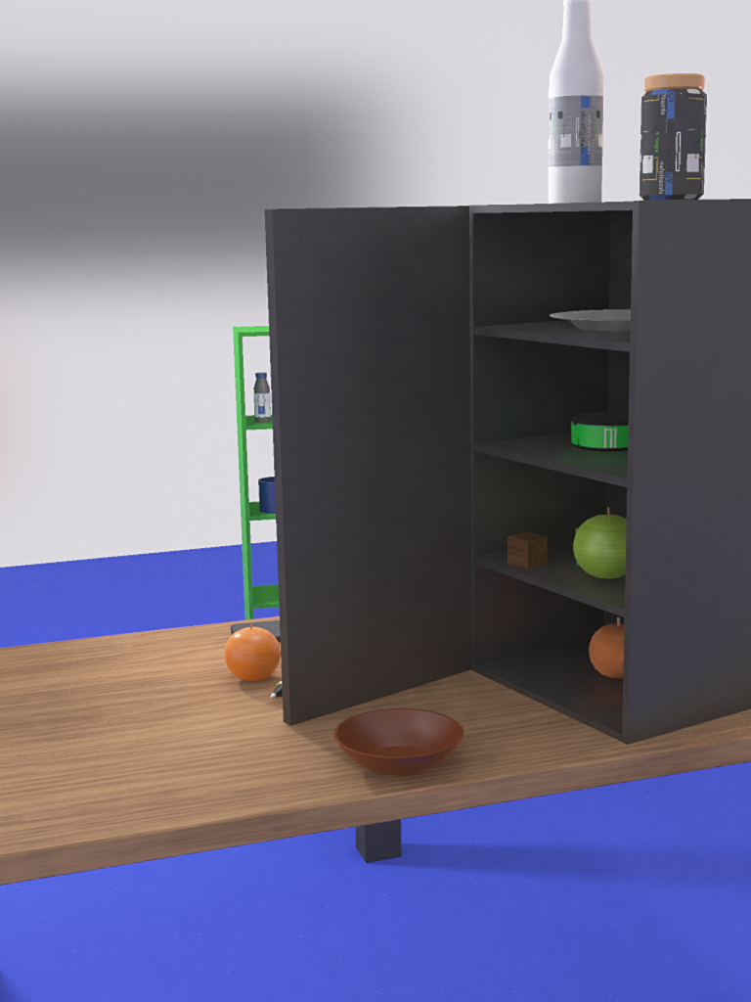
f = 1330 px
Which has the lower depth value, point x=612, y=616 or the bowl at x=398, y=740? Answer in JSON.
=> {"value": "bowl at x=398, y=740"}
Which has the lower depth value, point x=392, y=684 or the jar at x=673, y=137? Answer in JSON.
=> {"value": "jar at x=673, y=137"}
Tell me the distance from the viewpoint to point x=319, y=221. [m] Answer in JSON.
=> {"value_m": 1.42}
Give me the range from the camera to the bottle at x=576, y=113. [m] Answer in JSON.
=> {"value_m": 1.46}
Tell me if the cube at x=527, y=550 is beyond 2 m from the camera. Answer in JSON.
=> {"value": false}
Camera-to-point x=625, y=221 range (m)? Answer in JSON.
=> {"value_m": 1.63}
How much distance separates the camera from point x=686, y=413 (m)? Answer in JSON.
=> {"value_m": 1.39}
Can you tell how far point x=649, y=723 is from the camera (m)? Answer in JSON.
=> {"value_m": 1.44}
